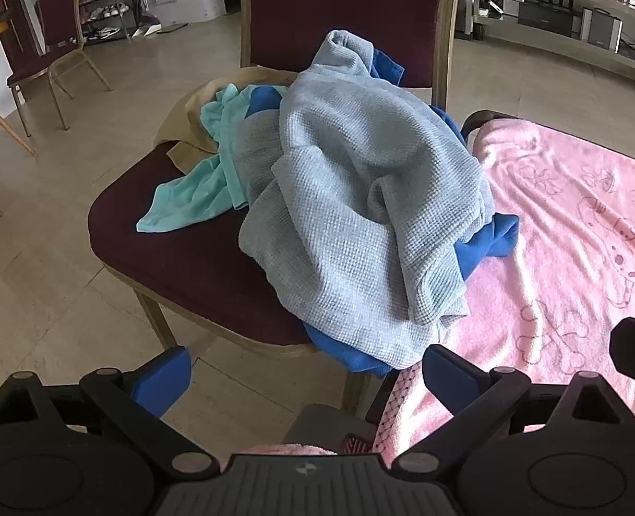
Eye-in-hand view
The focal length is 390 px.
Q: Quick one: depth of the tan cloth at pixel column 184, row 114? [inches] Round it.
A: Around 20 inches
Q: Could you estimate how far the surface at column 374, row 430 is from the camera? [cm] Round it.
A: Around 28 centimetres
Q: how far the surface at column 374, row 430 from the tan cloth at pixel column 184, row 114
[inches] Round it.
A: Around 18 inches
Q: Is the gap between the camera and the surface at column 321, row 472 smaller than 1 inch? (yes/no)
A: No
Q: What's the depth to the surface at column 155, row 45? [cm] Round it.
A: Around 256 centimetres
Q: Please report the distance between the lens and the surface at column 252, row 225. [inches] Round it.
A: Around 13 inches
